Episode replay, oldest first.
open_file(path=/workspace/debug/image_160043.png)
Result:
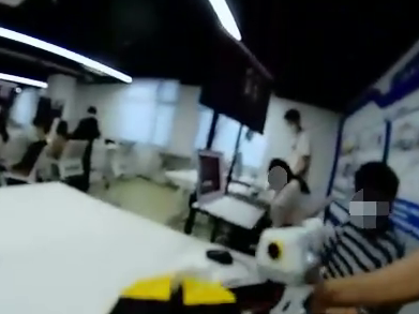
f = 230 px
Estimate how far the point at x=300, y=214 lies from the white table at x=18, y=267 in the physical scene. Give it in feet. about 5.7 feet
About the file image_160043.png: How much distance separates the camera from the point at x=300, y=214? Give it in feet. about 5.3 feet
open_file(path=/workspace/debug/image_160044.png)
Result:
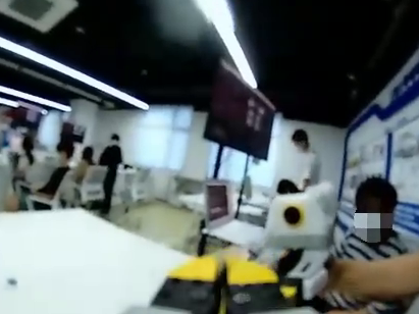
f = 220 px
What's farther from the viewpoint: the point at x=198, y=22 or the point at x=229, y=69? the point at x=198, y=22
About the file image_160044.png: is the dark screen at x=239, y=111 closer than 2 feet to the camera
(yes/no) no
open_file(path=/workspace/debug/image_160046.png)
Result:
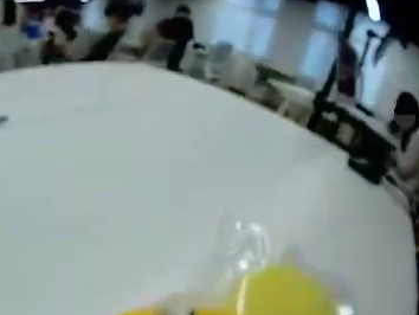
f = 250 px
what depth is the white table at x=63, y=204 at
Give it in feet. about 0.6 feet
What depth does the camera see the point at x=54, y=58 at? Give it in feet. about 7.0 feet
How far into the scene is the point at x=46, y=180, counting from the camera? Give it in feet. about 0.7 feet
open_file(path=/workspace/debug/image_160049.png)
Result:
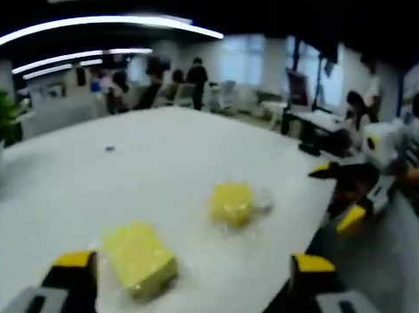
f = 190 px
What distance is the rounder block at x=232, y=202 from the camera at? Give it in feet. about 1.0 feet
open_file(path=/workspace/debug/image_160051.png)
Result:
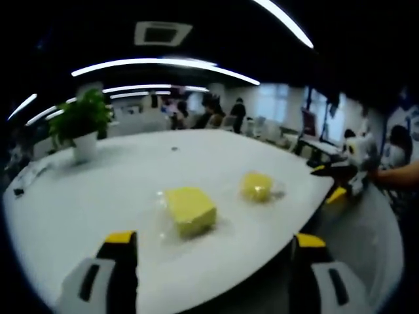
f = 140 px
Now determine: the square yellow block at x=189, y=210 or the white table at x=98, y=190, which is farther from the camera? the white table
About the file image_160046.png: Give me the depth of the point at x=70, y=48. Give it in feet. about 6.8 feet
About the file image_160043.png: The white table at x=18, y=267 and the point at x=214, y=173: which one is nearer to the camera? the white table at x=18, y=267
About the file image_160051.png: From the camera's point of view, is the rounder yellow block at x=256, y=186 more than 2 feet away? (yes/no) no
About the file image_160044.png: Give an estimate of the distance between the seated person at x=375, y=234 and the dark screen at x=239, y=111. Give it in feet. about 2.7 feet
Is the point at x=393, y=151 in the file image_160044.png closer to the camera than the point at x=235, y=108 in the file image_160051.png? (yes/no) yes
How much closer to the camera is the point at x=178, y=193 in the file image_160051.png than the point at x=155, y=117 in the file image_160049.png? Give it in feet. 2.4 feet
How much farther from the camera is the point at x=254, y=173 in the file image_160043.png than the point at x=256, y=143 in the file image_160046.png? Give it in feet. 12.7 feet
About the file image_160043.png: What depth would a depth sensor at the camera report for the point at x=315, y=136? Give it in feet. about 13.3 feet
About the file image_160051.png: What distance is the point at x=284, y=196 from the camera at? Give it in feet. about 1.1 feet
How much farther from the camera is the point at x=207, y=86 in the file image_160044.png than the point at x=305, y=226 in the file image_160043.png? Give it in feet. 13.7 feet
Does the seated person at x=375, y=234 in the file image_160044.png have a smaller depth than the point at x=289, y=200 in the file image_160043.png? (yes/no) yes
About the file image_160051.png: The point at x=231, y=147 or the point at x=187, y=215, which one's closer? the point at x=187, y=215
